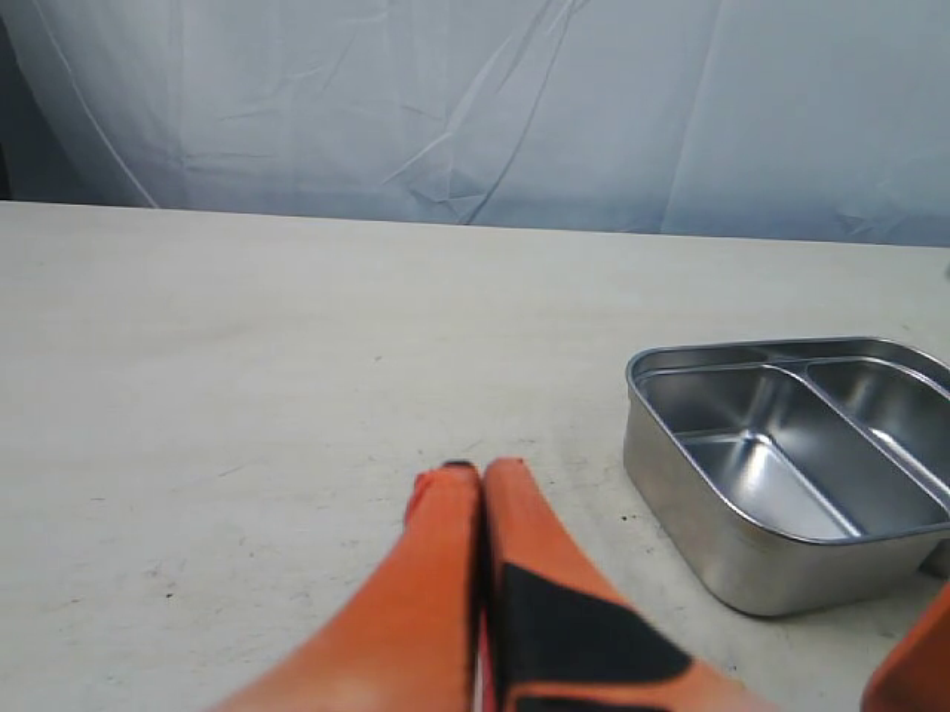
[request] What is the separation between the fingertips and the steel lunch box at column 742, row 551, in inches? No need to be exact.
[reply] About 9 inches.
